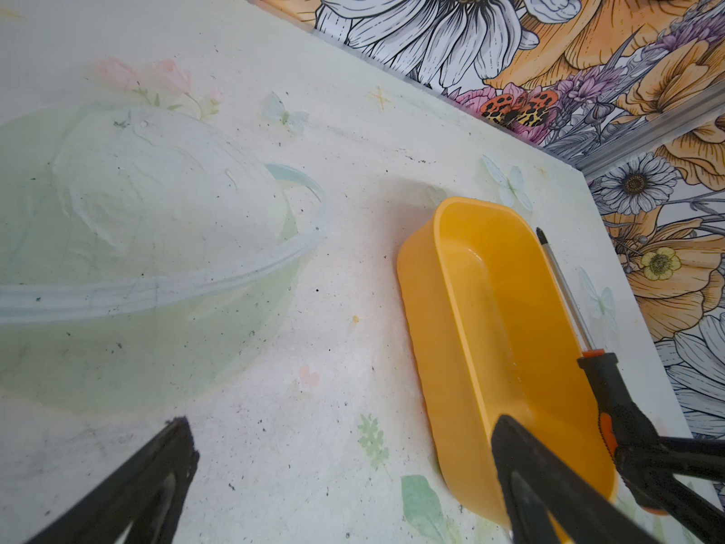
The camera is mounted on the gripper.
Operator: Kindly provide the distance between the bin at x=475, y=301 and pixel x=161, y=350. Report lengths in cm. Leave out the unit.
Robot: 29.7
Operator: Check whether the camera can see a screwdriver.
Robot: Yes
Operator: Please tell me the depth of pixel x=611, y=425 as seen from the camera. Report lengths in cm. Leave out the unit.
Robot: 23.6
Operator: Say how far pixel x=213, y=183 is from pixel x=382, y=425. Report lengths in cm. Leave out the unit.
Robot: 21.3
